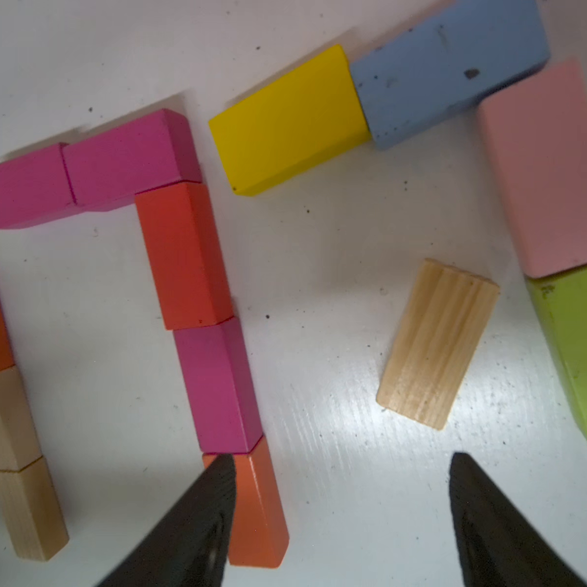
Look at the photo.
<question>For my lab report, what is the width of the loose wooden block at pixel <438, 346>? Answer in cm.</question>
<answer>3.1 cm.</answer>
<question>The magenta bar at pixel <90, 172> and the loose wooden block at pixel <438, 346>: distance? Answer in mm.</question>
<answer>174 mm.</answer>
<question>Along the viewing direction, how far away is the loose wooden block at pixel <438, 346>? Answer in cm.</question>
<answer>13.2 cm.</answer>
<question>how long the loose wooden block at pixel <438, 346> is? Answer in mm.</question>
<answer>61 mm.</answer>
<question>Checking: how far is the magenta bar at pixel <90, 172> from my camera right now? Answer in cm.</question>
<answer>15.5 cm.</answer>
